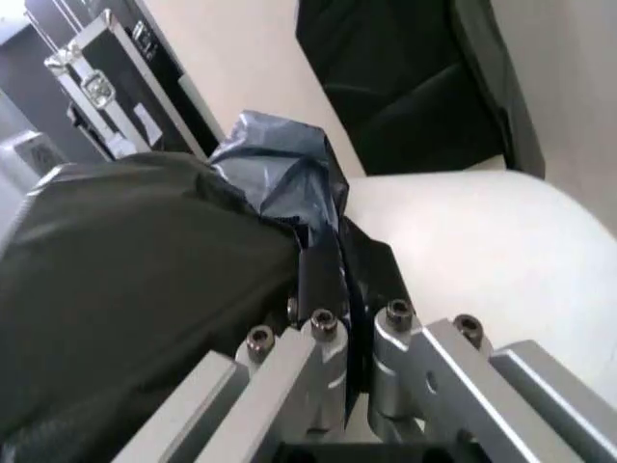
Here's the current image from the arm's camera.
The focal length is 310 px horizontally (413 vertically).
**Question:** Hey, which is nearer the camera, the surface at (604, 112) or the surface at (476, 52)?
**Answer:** surface at (476, 52)

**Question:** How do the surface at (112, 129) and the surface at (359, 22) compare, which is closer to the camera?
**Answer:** surface at (359, 22)

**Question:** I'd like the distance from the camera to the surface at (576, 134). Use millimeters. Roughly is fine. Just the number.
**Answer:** 342

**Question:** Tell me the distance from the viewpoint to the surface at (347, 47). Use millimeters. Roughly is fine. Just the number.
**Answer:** 393

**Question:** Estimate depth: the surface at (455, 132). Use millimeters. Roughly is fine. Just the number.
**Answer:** 408

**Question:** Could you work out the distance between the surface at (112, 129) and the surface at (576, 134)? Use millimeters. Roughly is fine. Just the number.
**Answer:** 1227

